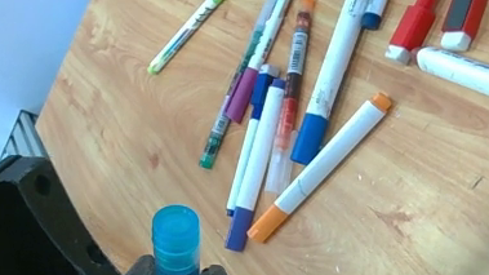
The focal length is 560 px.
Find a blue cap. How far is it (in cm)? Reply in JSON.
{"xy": [314, 124], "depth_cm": 34.1}
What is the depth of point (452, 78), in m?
0.279
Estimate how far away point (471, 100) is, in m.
0.276
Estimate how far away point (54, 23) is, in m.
0.810
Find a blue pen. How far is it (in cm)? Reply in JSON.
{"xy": [174, 221], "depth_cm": 11.9}
